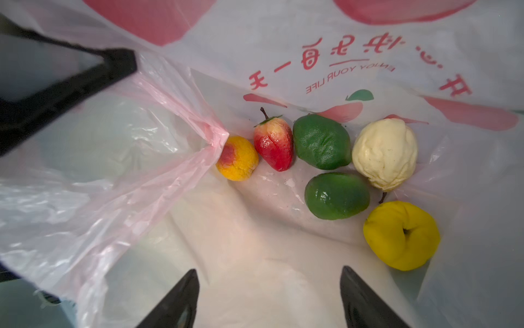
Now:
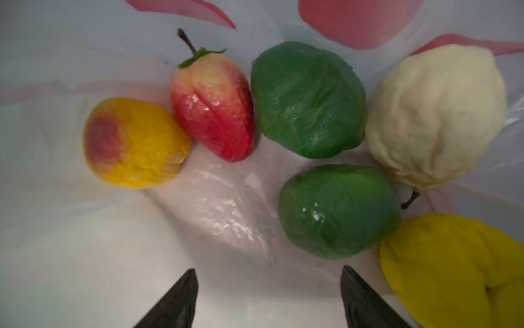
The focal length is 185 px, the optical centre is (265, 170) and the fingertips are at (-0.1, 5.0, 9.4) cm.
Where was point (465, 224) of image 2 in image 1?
[399, 203]
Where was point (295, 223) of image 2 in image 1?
[313, 198]
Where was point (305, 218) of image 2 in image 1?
[317, 196]
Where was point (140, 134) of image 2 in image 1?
[242, 153]
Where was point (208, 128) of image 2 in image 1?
[271, 152]
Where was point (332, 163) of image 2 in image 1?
[333, 171]
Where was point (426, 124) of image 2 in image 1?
[376, 154]
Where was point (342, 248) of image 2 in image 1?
[336, 210]
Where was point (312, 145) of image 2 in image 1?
[321, 162]
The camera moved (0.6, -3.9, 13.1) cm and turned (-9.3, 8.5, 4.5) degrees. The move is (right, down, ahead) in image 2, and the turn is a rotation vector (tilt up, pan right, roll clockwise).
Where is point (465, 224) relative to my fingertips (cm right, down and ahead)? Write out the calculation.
In image 1: (399, 203)
Lens distortion: small
Corrected for the turn = (399, 203) rotated by (9.3, -8.5, -4.5) degrees = (361, 163)
Parallax in x = 361 - 465 = -104 px
Pixels from centre = 361 - 265 = 96 px
Depth = (focal length × move right - pixels from centre × move ahead) / parallax = (185 × 0.6 - 96 × 13.1) / (-104) = (111 - 1257.6) / (-104) = -1146.6 / (-104) = 11.0 cm
Right of the camera ≈ 11.9 cm
Down from the camera ≈ 3.0 cm
Offset = (right, down, depth) - fingertips = (11.9, 3.0, 11.0) - (-0.1, 5.0, 9.4) = (12.0, -2.0, 1.6) cm
Would the fingertips close on that exact spot? no
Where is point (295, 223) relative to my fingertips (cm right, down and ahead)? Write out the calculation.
In image 1: (313, 198)
Lens distortion: small
Corrected for the turn = (313, 198) rotated by (9.3, -8.5, -4.5) degrees = (285, 165)
Parallax in y = 165 - 223 = -58 px
Pixels from centre = 165 - 170 = -5 px
Depth = (focal length × move down - pixels from centre × move ahead) / parallax = (185 × (-3.9) - (-5) × 13.1) / (-58) = (-721.5 - (-65.5)) / (-58) = -656 / (-58) = 11.3 cm
Right of the camera ≈ 1.8 cm
Down from the camera ≈ 3.0 cm
Offset = (right, down, depth) - fingertips = (1.8, 3.0, 11.3) - (-0.1, 5.0, 9.4) = (1.9, -2.0, 1.9) cm
Would the fingertips close on that exact spot? no
